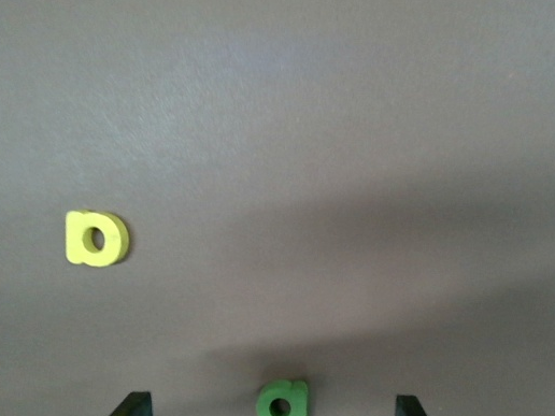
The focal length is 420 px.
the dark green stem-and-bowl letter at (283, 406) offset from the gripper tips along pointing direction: 38 millimeters.
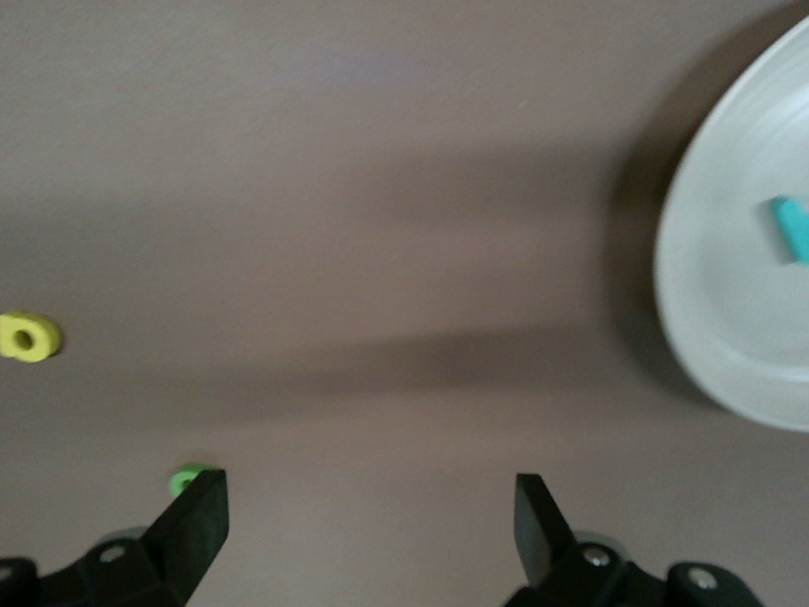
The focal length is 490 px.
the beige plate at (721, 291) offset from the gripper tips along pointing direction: 72 millimeters.
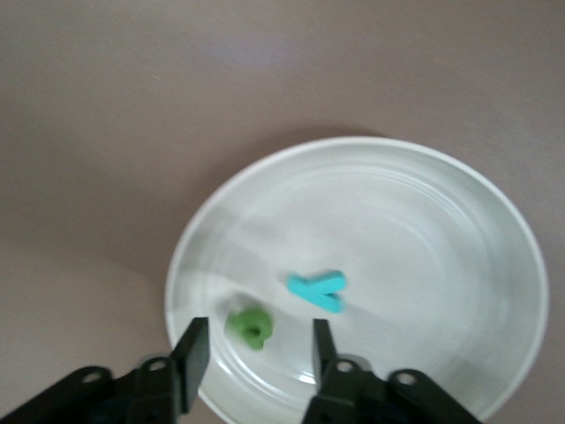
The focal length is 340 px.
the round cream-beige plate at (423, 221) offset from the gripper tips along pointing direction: 23 millimeters.
